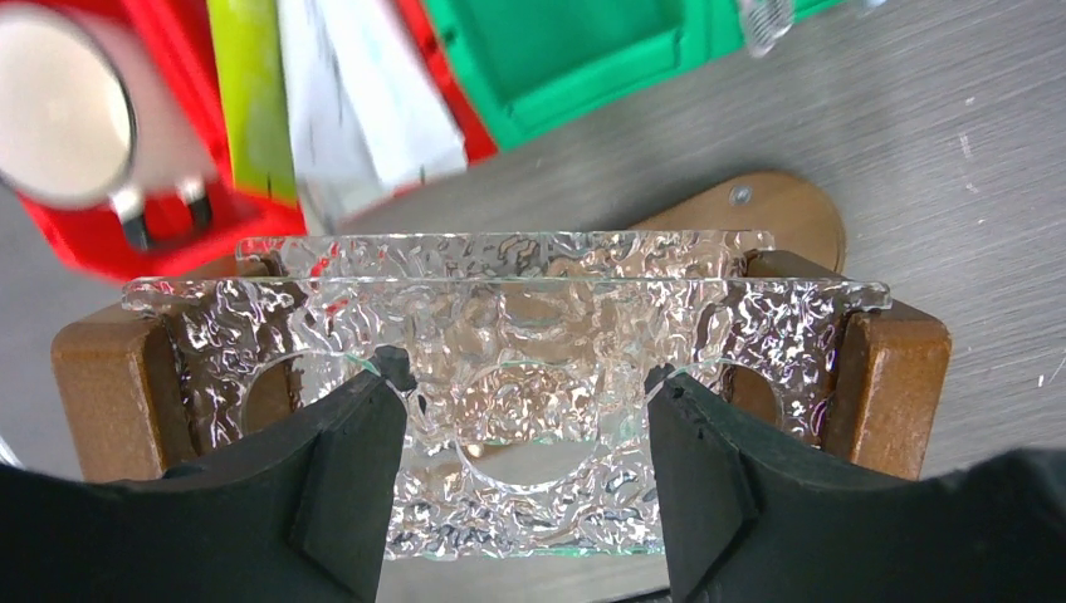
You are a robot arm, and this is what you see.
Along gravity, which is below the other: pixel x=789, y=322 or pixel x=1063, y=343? pixel x=1063, y=343
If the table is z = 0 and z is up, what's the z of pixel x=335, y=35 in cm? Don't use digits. seven centimetres
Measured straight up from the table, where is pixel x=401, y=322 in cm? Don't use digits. twenty-four centimetres
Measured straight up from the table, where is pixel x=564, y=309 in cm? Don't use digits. twenty-three centimetres
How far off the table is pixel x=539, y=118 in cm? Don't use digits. four centimetres
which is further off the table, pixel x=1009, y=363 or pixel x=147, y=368 pixel x=147, y=368
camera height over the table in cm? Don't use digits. thirty-five centimetres
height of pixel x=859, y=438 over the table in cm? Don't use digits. twenty-four centimetres
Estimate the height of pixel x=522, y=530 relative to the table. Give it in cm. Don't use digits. twenty-three centimetres
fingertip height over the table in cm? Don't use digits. twenty-one centimetres
